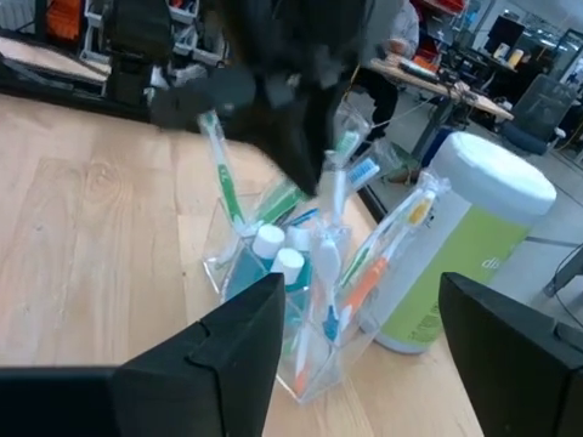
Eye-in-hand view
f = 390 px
what's the real distance the holder near <296, 328> to the green label near <456, 243>
Measure in mm.
=> I'd say 153 millimeters.
Give me the depth of pixel <29, 50>. Measure in mm.
=> It's 623 millimeters away.
Calculate the distance from pixel <305, 181> to pixel <44, 90>. Measure in mm.
=> About 436 millimeters apart.
How much is the distance from pixel <560, 233> to pixel <27, 138> in mm?
=> Around 3929 millimeters, point to point.
From where this photo was taken, how far away is the holder near <296, 328> in mm?
=> 327 millimeters.
Less than 760 millimeters from the camera: is that where the green label near <456, 243> is? True or false?
=> true
Please report the distance between the lens and pixel <567, 203>. Measure in mm.
=> Close to 3982 millimeters.
